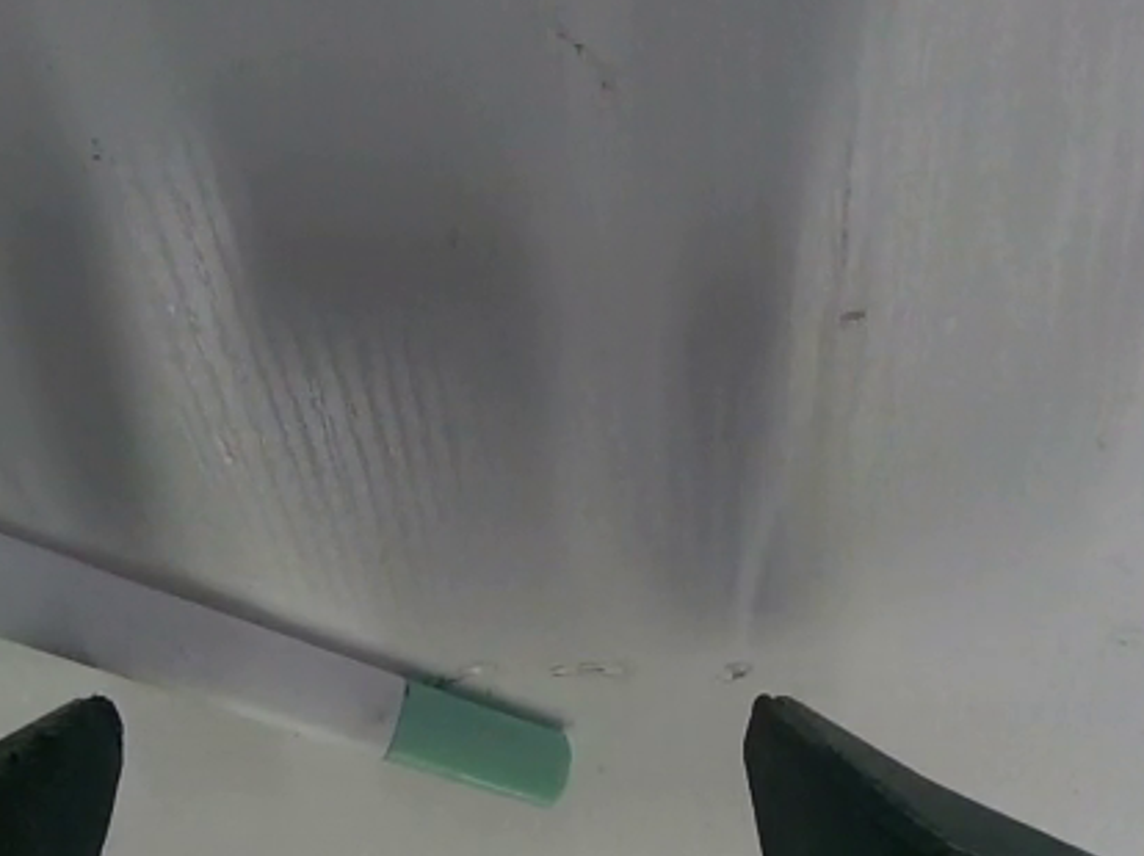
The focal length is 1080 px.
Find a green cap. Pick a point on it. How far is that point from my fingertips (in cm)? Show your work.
Where the fingertips would meet: at (436, 711), depth: about 14.8 cm
Green cap: at (473, 744), depth: about 16.5 cm
Ahead = object depth - fingertip depth = 16.5 - 14.8 = 1.7 cm
Right of the fingertips: about 0.5 cm
Down from the fingertips: about 0.8 cm
Total distance = sqrt(ahead^2 + right^2 + down^2) = sqrt(1.7^2 + 0.5^2 + 0.8^2) = 1.9 cm
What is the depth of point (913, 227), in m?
0.12
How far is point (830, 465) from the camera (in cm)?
14.1
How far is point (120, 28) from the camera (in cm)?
10.5
